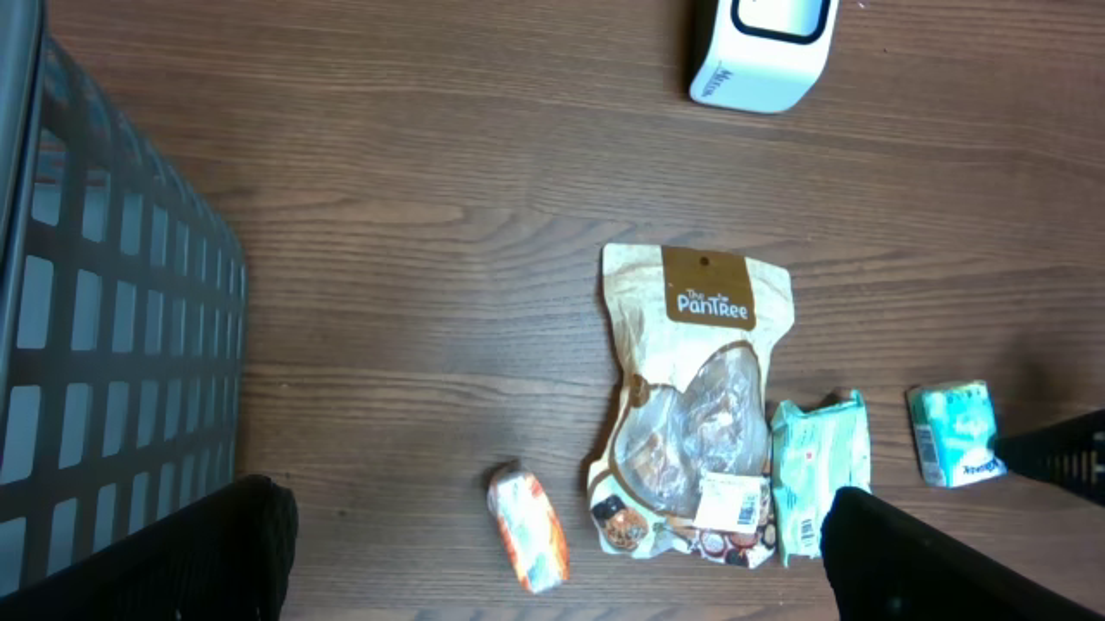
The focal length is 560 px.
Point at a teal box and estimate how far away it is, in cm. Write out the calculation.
Location: (950, 406)
Endpoints: (945, 383), (966, 483)
Span in the image = √((966 - 945)² + (483 - 383)²) = 102 px
Real span ≈ 7.7 cm
Distance = focal length · real span / span in the image = 560 · 7.7 / 102 = 42.3 cm
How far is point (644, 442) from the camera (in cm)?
38.4
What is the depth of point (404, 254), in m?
0.406
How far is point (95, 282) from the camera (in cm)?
18.1
